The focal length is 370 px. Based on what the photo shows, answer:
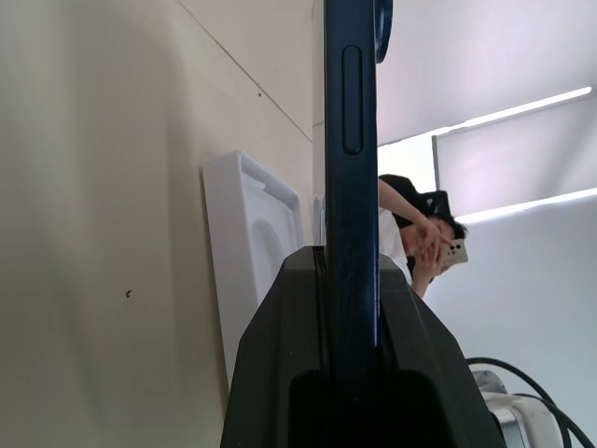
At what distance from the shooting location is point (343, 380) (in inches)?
2.39

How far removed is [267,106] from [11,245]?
0.848 ft

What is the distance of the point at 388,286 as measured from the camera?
0.074 metres

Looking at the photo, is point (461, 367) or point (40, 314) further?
point (40, 314)

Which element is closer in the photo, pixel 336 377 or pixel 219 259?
pixel 336 377

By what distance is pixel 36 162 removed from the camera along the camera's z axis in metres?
0.110

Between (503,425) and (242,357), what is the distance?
19.4 centimetres

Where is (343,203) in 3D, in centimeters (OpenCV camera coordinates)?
(0.7, -0.4, 6.3)

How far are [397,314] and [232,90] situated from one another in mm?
236

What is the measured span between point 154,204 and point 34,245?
2.28 inches

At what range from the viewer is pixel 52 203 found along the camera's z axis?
0.367 ft

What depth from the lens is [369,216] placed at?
6.3 centimetres

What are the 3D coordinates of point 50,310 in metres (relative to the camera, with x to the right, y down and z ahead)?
(-0.071, 0.024, 0.103)

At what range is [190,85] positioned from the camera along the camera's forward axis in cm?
20.9

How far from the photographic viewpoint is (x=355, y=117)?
0.211ft

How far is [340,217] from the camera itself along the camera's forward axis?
0.207ft

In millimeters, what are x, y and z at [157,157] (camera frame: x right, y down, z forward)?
(-65, -31, 166)

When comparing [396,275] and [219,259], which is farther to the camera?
[219,259]

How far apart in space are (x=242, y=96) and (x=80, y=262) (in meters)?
0.199

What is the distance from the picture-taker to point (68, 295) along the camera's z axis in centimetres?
10.9

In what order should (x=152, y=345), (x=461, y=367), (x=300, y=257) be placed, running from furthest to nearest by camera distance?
(x=152, y=345), (x=300, y=257), (x=461, y=367)

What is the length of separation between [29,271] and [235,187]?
0.106 meters

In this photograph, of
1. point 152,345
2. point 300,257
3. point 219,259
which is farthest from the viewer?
point 219,259
